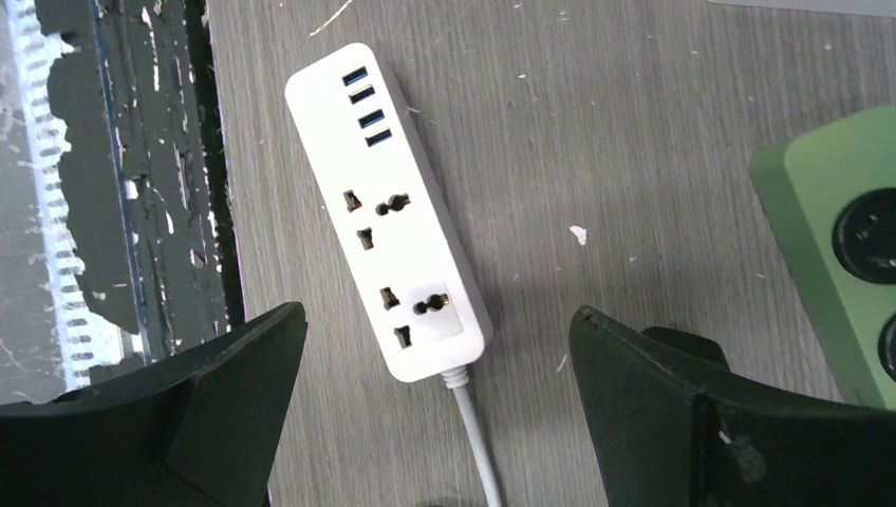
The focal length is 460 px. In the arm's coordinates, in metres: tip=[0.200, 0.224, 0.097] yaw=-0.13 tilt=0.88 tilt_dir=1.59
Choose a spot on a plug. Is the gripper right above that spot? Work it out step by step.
Plug: pixel (412, 274)
Where the gripper would land: (458, 297)
Gap right in the picture ≈ -0.022 m
Gap up in the picture ≈ 0.010 m
Picture right, in the arm's axes = (cos(yaw), sin(yaw)) = (cos(-0.13), sin(-0.13)) = (0.992, -0.130)
Picture up, in the arm's axes = (-sin(yaw), cos(yaw)) = (0.130, 0.992)
Move = gap right × picture right + gap up × picture up = -0.022 × (0.992, -0.130) + 0.010 × (0.130, 0.992) = (-0.021, 0.013) m
New position = tip + move = (0.200, 0.224) + (-0.021, 0.013) = (0.179, 0.237) m
Distance to move = √((-0.021)² + 0.013²) = 0.025 m
Lined up (within 0.02 m)? 0.025 ≥ 0.02, so no
